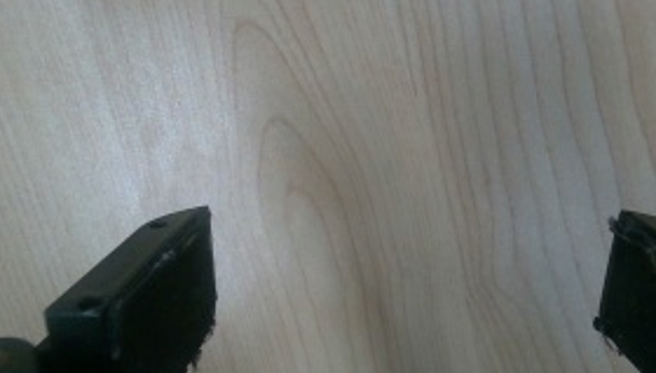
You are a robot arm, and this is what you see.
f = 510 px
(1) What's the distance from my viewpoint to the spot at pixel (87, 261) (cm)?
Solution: 16 cm
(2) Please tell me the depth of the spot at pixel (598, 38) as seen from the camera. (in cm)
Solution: 16 cm
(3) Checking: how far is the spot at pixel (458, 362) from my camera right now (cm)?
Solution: 16 cm
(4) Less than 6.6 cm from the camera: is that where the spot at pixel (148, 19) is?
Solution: no
